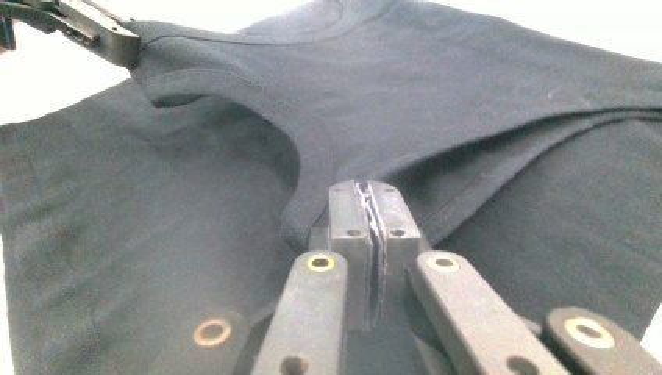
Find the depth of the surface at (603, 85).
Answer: 23 centimetres
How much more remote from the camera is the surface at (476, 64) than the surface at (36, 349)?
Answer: 11 centimetres
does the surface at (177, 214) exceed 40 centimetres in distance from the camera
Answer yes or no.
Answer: no
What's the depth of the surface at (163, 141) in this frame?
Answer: 25 centimetres
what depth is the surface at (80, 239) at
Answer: 19 centimetres
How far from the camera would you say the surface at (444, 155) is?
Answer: 20 centimetres
